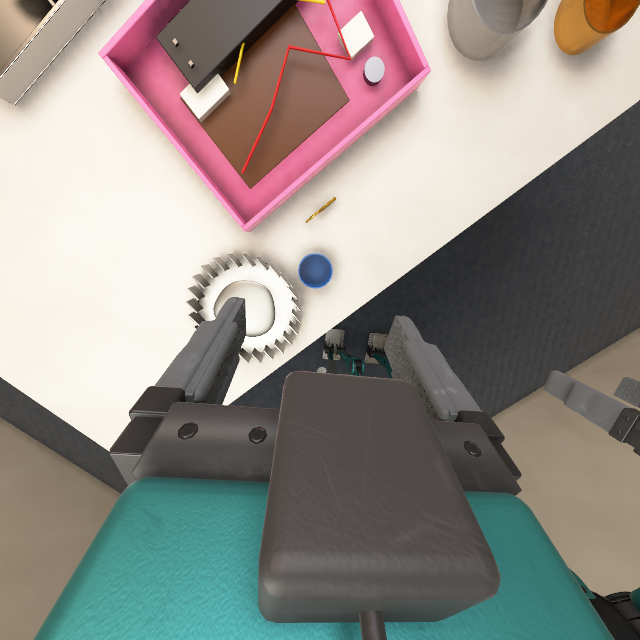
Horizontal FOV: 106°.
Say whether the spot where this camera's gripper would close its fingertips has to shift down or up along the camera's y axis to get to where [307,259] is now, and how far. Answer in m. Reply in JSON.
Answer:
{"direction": "up", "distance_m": 0.169}

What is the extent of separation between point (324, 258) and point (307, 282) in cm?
8.1

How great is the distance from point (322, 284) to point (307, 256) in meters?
0.09

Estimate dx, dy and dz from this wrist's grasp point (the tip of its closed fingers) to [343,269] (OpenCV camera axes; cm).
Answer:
(6.6, -14.5, 51.5)

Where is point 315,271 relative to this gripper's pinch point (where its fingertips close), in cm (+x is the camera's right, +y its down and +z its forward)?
(-1.2, -13.8, 50.8)

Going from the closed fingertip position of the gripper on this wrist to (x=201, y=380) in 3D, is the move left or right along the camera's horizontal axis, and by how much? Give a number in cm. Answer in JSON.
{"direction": "left", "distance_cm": 4.4}

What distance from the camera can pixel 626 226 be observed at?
4.681 ft

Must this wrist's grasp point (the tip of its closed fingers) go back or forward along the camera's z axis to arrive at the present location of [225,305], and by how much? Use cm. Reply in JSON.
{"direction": "back", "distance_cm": 2.3}

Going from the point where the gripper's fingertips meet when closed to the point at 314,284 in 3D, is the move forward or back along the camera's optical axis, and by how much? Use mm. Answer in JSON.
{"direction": "forward", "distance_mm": 519}

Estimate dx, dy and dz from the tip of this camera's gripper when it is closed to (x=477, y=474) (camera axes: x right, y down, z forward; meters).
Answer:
(0.042, 0.037, -0.095)

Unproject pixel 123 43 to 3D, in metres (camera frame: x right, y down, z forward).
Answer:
(-0.377, -0.530, 0.459)

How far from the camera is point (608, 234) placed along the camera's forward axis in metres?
1.43

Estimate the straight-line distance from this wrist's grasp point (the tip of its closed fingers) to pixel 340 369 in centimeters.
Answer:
147.4

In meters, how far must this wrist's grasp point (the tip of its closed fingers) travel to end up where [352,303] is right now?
0.56

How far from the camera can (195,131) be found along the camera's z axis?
0.54 metres

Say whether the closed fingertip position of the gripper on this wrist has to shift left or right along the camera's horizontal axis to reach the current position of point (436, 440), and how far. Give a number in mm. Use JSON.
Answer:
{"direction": "right", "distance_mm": 22}

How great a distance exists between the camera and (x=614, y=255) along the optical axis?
1.48 metres

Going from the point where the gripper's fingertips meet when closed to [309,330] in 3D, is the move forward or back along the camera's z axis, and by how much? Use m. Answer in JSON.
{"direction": "forward", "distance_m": 0.564}

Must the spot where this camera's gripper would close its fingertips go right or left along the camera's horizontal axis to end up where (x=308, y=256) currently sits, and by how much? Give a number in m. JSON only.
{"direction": "left", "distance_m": 0.031}

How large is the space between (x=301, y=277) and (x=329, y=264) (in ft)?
0.27
